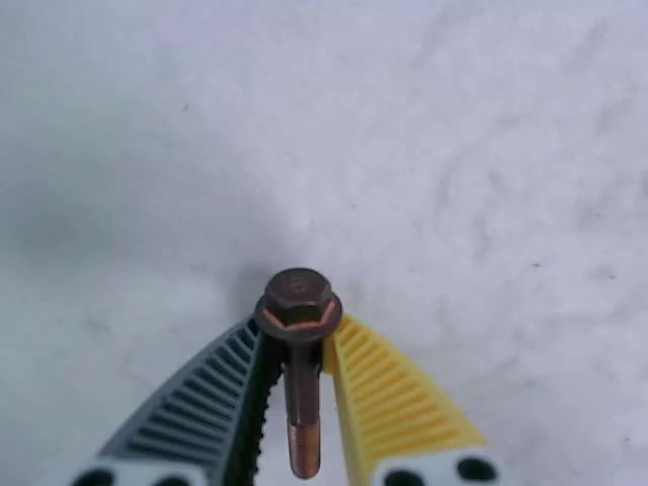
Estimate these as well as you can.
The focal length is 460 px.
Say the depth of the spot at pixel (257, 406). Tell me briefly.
Roughly 9.5 cm.
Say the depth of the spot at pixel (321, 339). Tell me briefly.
Roughly 11.3 cm.
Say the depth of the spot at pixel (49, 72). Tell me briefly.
Roughly 11.8 cm.
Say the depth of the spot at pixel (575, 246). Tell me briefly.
Roughly 13.6 cm.
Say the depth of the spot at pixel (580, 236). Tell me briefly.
Roughly 13.5 cm.
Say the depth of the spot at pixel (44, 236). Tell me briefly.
Roughly 13.6 cm.
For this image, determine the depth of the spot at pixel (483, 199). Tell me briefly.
The depth is 13.0 cm.
